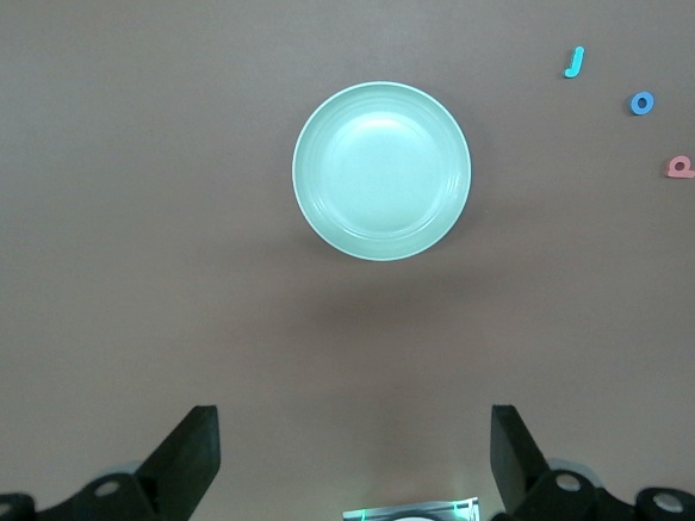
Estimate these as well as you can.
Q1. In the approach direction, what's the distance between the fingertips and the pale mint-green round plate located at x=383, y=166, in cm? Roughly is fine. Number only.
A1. 37

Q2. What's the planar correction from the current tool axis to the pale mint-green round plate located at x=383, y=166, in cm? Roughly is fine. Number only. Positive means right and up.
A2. 1, 11

